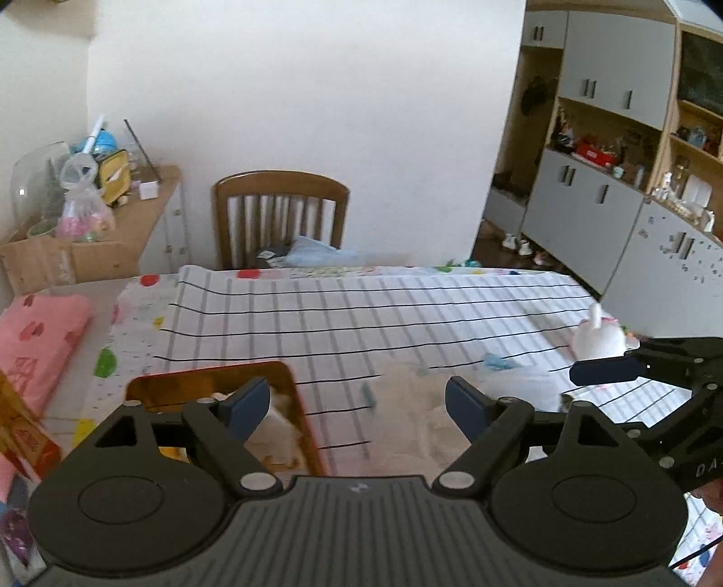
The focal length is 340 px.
<question>I'd like to know which is nearer the camera: the point at [140, 321] or the point at [178, 86].</question>
<answer>The point at [140, 321]</answer>
<question>I'm wondering how far the point at [376, 496] is from the point at [300, 193].</question>
<answer>Around 109.2 cm</answer>
<question>How far does the point at [376, 496] lie from the point of view of this shot?</question>
<answer>Around 5.5 cm</answer>
<question>Give the depth of the point at [284, 376] relative to the camera.</question>
<answer>Around 34.7 cm</answer>
